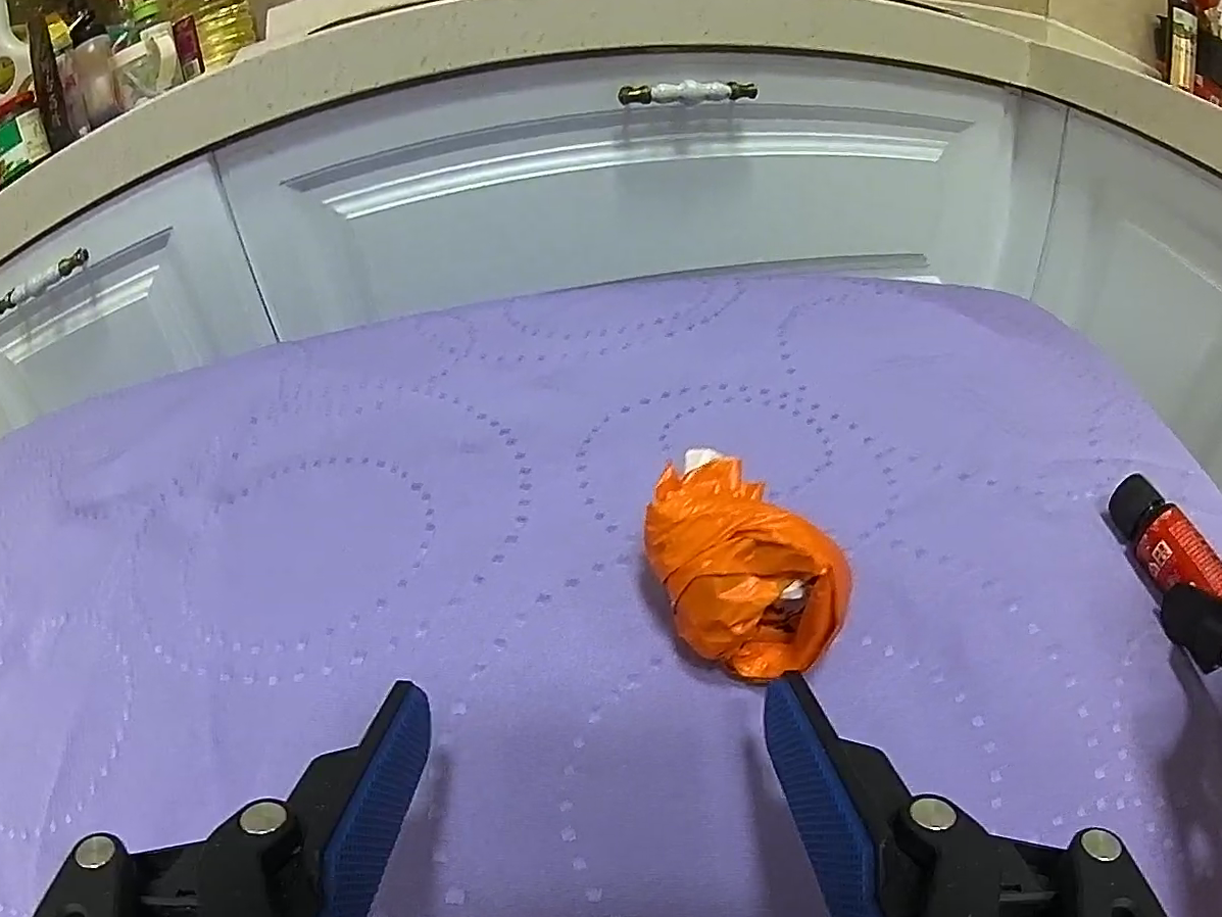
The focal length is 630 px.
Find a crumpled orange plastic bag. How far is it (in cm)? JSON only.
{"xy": [742, 578], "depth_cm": 13.2}
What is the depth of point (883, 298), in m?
0.277
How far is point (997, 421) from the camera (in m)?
0.207
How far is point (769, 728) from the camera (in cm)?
11.3
